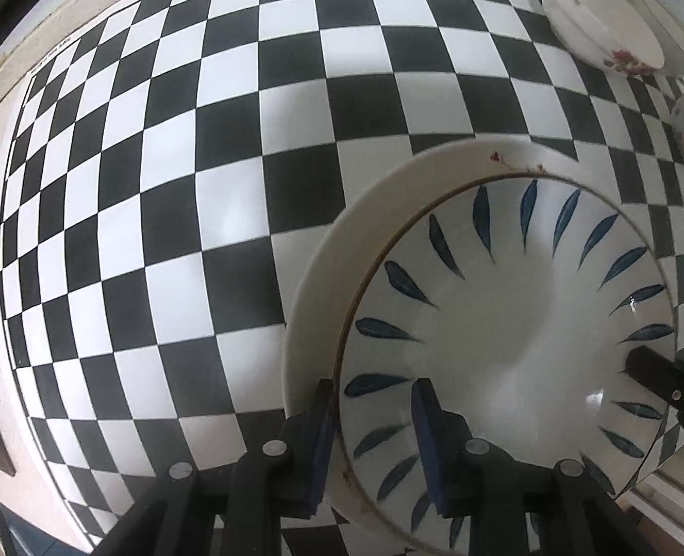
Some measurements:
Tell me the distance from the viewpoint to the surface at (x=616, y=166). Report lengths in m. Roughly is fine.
Roughly 0.16 meters.
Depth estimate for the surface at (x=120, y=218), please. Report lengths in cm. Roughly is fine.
Close to 16 centimeters.
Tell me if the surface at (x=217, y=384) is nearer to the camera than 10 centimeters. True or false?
false
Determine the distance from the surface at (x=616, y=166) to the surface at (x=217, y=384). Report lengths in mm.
316 millimeters or so.
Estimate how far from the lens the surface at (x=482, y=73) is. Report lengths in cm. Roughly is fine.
Around 16 centimeters.
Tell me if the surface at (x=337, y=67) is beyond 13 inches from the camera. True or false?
false
